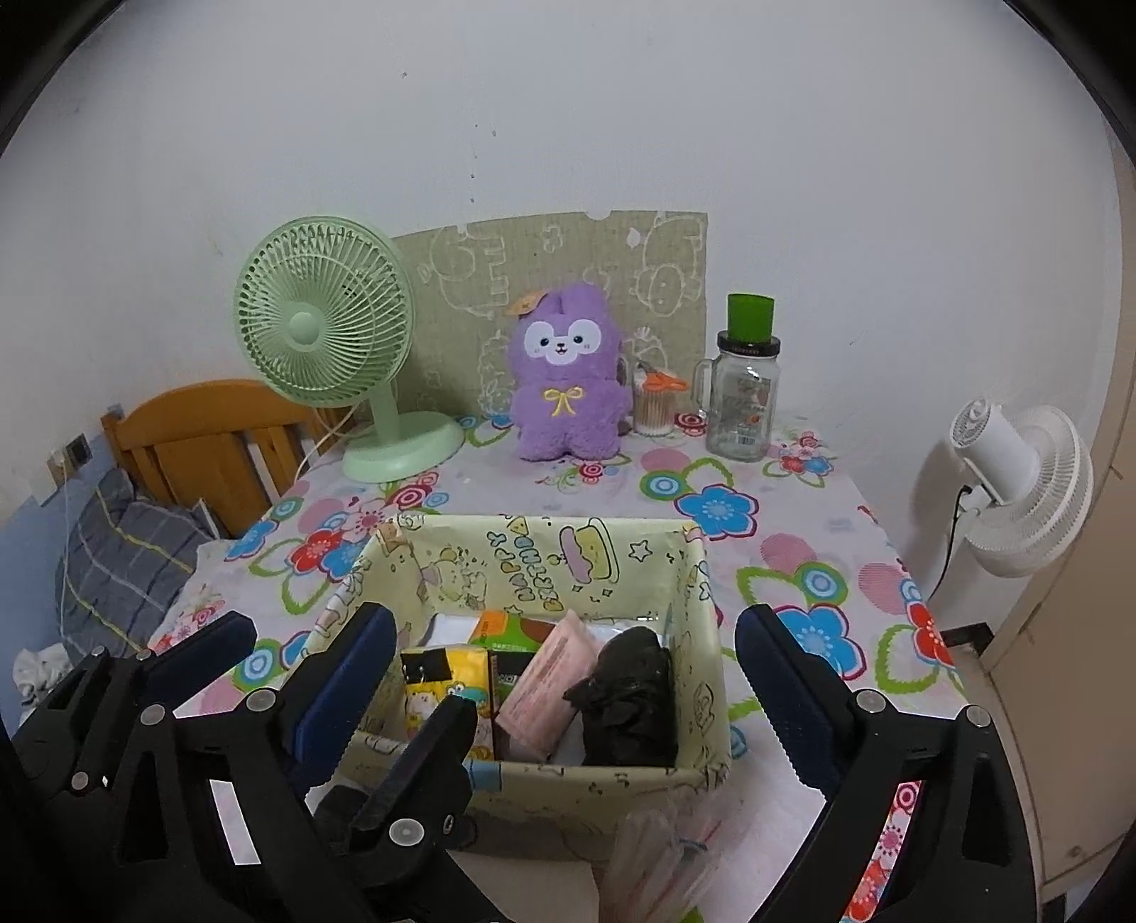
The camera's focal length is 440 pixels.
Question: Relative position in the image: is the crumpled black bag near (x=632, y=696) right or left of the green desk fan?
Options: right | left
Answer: right

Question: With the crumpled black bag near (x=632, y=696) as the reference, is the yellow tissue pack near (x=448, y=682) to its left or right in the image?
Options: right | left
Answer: left

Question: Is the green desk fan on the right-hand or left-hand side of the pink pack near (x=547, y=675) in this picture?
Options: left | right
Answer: left

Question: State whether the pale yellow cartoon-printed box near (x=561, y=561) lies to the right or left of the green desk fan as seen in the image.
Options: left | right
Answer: right

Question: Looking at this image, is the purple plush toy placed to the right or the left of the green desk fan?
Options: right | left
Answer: right

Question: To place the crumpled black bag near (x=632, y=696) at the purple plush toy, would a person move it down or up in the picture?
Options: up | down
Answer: up

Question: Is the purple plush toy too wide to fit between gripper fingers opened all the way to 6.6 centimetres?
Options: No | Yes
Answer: Yes

